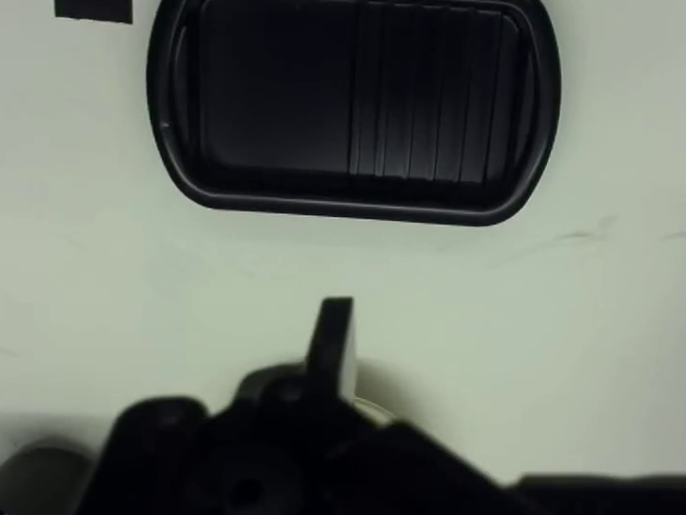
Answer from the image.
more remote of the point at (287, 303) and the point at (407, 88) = the point at (287, 303)
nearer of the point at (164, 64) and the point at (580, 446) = the point at (164, 64)
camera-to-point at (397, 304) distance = 50cm
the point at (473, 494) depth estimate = 9cm
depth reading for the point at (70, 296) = 52cm
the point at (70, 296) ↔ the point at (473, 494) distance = 49cm
